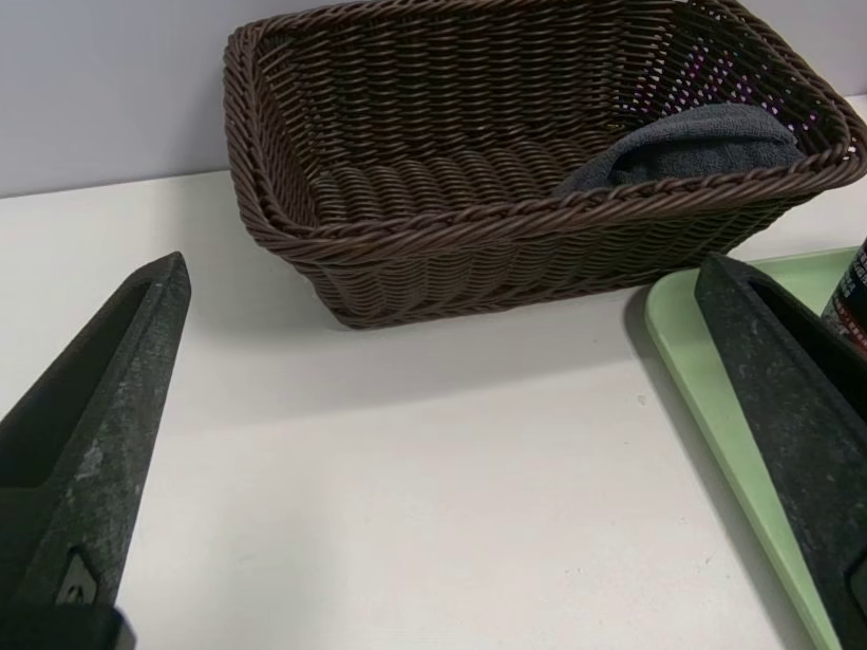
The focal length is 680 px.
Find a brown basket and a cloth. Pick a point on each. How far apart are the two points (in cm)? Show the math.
Brown basket: at (422, 105), depth ≈ 43.7 cm
Cloth: at (722, 136), depth ≈ 32.7 cm
Gap in the image plane ≈ 14.5 cm
Depth gap = 43.7 − 32.7 = 11.0 cm
Total distance = √(gap in the image plane² + depth gap²) = √(14.5² + 11.0²) = 18.2 cm
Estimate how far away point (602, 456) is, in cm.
31.8
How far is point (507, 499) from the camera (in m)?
0.305
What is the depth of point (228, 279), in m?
0.403
